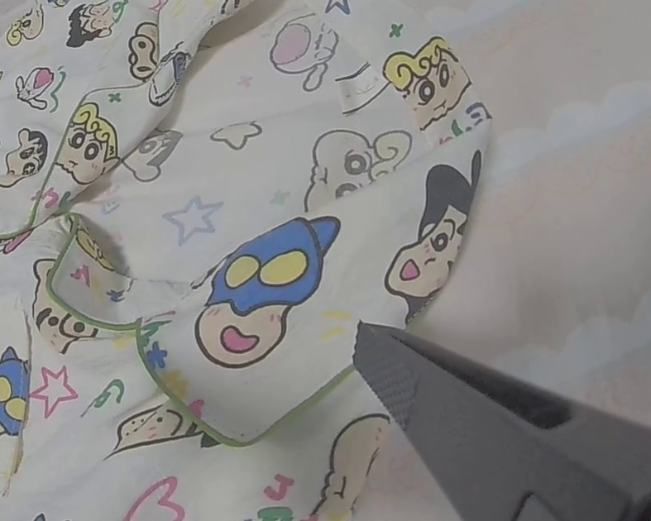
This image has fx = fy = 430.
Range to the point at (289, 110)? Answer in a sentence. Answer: The estimated depth of the point at (289, 110) from the camera is 0.195 m.
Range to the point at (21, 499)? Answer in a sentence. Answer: The estimated depth of the point at (21, 499) from the camera is 0.143 m.
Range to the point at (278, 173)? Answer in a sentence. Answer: The estimated depth of the point at (278, 173) from the camera is 0.185 m.
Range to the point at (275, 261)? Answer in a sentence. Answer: The estimated depth of the point at (275, 261) from the camera is 0.137 m.
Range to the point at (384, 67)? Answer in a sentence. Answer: The estimated depth of the point at (384, 67) from the camera is 0.191 m.
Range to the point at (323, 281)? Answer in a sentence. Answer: The estimated depth of the point at (323, 281) from the camera is 0.136 m.
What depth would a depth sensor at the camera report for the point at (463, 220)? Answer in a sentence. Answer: Looking through the camera, the point at (463, 220) is about 0.150 m away.
